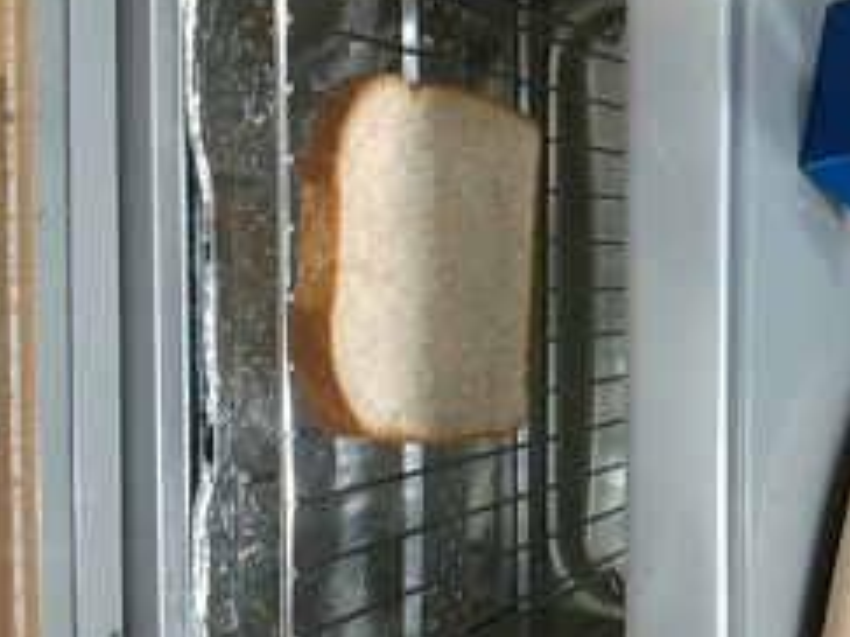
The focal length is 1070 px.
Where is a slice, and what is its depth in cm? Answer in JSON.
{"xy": [421, 176], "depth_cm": 30.2}
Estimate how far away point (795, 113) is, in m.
0.27
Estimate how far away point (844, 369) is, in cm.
31.1
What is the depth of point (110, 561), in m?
0.31
